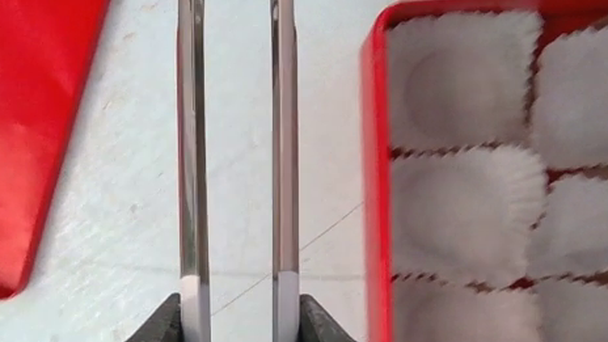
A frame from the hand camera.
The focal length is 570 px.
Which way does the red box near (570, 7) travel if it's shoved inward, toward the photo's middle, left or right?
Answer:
left
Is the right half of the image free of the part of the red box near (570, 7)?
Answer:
no
